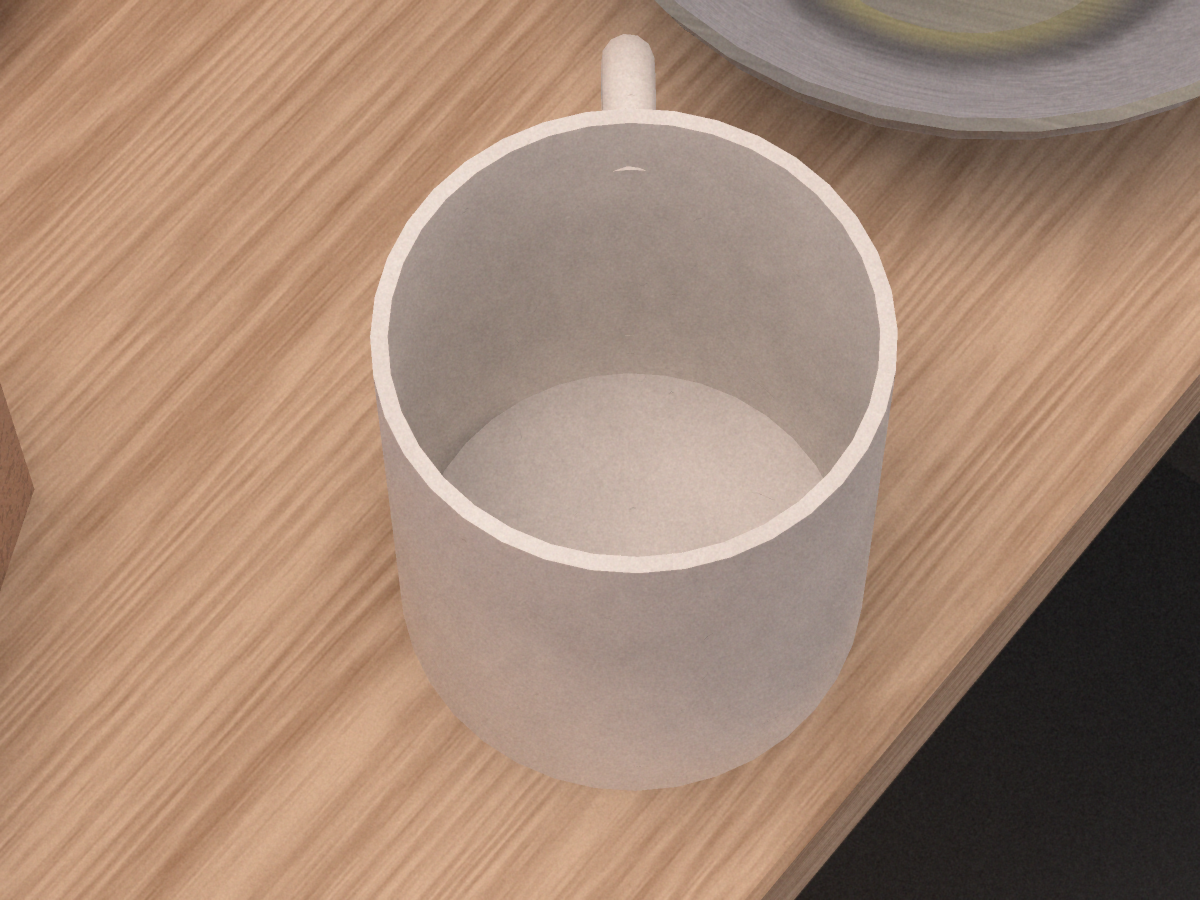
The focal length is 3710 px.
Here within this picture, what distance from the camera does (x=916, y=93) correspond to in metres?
0.761

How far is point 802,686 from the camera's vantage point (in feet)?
2.278

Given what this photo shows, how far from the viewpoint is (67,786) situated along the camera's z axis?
2.320ft

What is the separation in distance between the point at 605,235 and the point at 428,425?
0.167 feet

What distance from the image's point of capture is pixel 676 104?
77.5 cm

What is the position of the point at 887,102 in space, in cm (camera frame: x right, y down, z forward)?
(5.8, -7.0, 75.2)

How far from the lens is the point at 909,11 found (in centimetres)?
78.0

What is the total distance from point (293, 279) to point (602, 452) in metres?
0.076

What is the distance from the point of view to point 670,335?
2.382ft

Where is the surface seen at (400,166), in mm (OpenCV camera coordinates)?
(-41, -59, 768)

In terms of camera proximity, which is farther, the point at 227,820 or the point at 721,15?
the point at 721,15

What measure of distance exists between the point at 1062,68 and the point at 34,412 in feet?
0.730

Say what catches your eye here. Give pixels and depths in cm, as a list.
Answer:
- mug (634, 419): 73.7 cm

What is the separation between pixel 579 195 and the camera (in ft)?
2.221

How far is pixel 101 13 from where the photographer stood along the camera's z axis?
0.785 meters

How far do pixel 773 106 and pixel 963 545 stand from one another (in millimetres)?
107

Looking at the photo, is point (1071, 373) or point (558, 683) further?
point (1071, 373)
